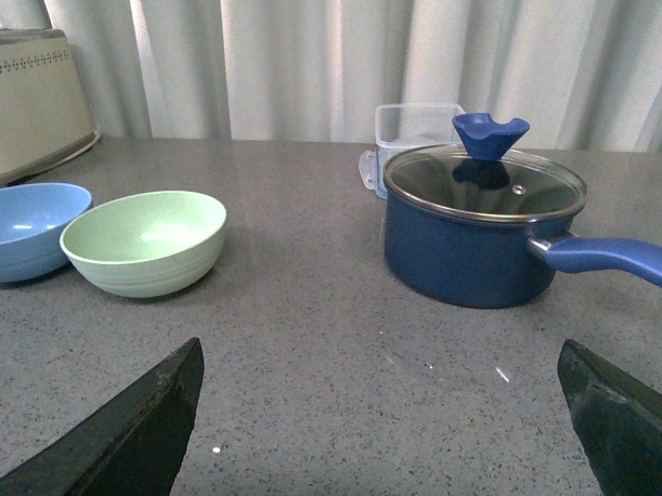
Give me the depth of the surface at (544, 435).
10.1 inches.
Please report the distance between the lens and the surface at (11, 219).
18.0 inches.
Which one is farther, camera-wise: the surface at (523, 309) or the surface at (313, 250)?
The surface at (313, 250).
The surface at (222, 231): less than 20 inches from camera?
Yep.
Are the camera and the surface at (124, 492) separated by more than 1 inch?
Yep.
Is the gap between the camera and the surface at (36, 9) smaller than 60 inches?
Yep.
